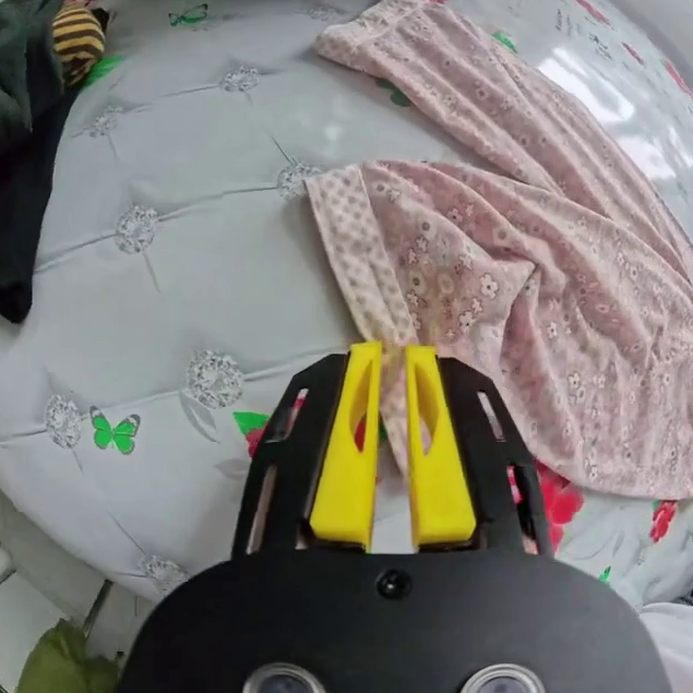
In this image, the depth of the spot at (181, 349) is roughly seventeen centimetres.
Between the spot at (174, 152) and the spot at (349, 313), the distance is seventeen centimetres.
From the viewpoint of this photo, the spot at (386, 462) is seventeen centimetres away.
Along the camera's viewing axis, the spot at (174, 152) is eighteen centimetres out.
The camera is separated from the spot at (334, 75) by twenty centimetres.
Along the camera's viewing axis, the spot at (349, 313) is nineteen centimetres out.
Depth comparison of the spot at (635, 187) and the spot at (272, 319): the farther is the spot at (635, 187).
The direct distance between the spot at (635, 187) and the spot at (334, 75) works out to thirty-six centimetres.
